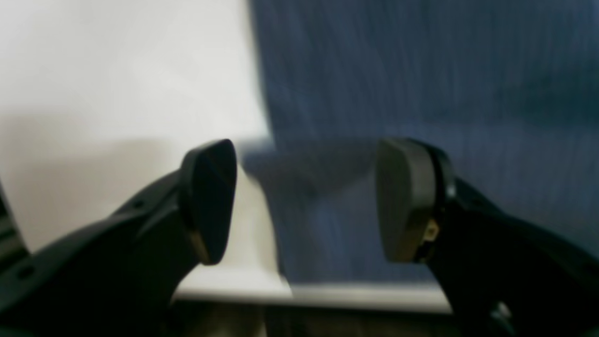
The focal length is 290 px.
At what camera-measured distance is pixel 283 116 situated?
16.1cm

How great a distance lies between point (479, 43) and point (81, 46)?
9.13 inches

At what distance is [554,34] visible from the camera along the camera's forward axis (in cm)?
11.3

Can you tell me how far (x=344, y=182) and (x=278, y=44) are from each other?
0.08 meters

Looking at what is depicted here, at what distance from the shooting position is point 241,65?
0.16m

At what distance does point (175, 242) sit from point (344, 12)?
123 millimetres

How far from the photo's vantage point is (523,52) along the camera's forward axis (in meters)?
0.12

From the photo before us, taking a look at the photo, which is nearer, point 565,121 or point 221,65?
point 565,121

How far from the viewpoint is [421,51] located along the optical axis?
0.13 metres

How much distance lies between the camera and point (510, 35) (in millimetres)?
118

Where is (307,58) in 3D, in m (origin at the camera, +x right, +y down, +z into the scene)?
(0.004, -0.056, 0.149)

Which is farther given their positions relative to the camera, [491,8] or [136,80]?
[136,80]

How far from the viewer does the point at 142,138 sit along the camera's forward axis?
199 mm

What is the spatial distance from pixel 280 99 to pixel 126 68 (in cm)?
10.5

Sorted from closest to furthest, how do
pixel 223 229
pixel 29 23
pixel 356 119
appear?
pixel 223 229
pixel 356 119
pixel 29 23

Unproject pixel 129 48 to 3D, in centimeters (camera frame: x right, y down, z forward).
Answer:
(-10.4, -7.3, 18.4)

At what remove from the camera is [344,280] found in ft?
0.57

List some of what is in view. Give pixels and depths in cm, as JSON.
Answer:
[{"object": "bare white table", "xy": [115, 86], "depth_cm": 19.5}, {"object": "T-shirt", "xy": [447, 113], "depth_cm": 13.3}]
